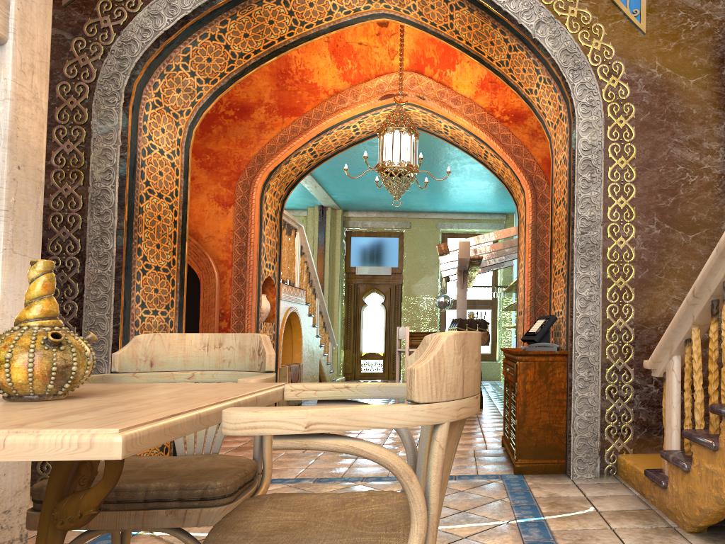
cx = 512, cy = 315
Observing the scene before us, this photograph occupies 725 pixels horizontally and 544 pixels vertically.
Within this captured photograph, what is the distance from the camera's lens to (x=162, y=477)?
6.93ft

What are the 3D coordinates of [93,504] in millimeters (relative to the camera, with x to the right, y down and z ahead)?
(-906, 417, 1328)

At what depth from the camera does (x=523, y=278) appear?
8513 millimetres

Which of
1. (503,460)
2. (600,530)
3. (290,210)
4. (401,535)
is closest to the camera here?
(401,535)

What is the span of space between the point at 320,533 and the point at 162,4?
4980 millimetres

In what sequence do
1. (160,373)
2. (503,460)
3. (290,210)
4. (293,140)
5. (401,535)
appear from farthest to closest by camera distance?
1. (290,210)
2. (293,140)
3. (503,460)
4. (160,373)
5. (401,535)

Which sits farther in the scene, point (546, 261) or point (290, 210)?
point (290, 210)

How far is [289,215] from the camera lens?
9.53 metres

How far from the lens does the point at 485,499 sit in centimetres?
428

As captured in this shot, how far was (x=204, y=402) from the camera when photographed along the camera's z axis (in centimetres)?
140

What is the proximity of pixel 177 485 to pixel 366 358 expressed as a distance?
557 inches

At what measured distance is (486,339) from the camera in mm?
9456

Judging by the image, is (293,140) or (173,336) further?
(293,140)

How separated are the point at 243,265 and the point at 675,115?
5699mm

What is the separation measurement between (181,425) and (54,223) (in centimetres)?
467

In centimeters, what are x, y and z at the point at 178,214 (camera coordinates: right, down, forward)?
(-313, -95, 570)

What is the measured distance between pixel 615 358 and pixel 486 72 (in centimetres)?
489

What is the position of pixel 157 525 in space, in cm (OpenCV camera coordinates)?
(-114, 69, 197)

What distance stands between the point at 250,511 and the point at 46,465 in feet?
13.6

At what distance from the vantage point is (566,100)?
5212mm

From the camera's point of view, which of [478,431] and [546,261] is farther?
[546,261]

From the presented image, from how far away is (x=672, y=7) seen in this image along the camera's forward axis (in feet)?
17.2

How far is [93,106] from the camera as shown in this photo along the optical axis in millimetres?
4679
